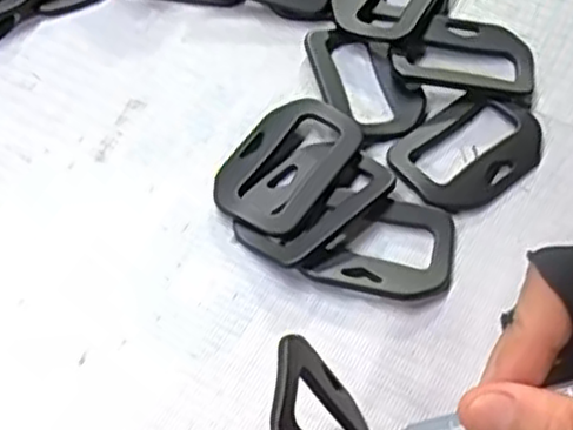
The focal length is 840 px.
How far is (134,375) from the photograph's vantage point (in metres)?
0.285

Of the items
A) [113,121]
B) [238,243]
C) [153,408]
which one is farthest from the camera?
[113,121]

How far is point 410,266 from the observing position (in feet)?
1.011

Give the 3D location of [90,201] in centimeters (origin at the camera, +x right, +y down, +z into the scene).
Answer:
(-7.6, -0.5, 32.4)

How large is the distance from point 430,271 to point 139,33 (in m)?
0.167

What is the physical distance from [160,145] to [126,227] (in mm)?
40

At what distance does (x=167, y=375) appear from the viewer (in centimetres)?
28.5

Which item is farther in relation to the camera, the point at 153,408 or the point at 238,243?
the point at 238,243

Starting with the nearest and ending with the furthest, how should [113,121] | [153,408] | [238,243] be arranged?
[153,408], [238,243], [113,121]

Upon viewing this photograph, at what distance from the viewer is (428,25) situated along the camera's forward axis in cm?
36.3

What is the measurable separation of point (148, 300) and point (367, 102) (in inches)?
4.85

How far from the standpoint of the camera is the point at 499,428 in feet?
0.747

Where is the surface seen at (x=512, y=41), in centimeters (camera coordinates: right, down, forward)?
(9.7, -7.4, 36.1)

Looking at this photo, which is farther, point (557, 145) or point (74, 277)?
point (557, 145)

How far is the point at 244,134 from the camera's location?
341 mm

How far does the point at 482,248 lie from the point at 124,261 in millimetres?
134

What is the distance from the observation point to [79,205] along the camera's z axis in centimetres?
32.3

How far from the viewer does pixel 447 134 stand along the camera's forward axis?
0.340m

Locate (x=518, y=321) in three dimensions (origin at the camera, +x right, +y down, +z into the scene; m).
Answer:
(0.067, 0.031, 0.239)

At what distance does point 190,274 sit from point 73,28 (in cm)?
13.5

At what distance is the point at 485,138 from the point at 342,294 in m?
0.094

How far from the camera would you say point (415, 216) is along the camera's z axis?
1.038ft

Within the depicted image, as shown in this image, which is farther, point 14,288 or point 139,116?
point 139,116
